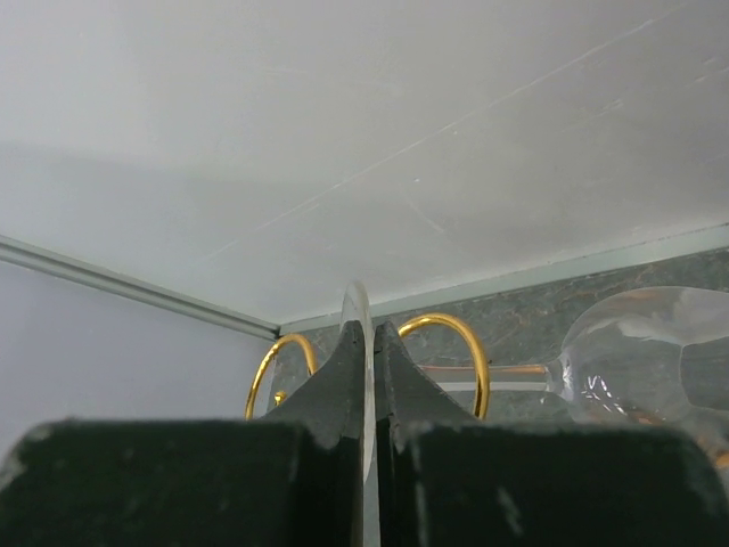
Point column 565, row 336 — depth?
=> 49.0 centimetres
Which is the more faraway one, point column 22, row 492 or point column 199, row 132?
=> point column 199, row 132
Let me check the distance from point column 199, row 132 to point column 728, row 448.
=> 49.3 centimetres
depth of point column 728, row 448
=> 36.2 centimetres
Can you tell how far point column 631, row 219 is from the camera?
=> 44.5 centimetres
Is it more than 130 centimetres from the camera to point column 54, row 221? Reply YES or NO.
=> NO
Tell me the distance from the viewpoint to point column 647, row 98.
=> 31.4 centimetres
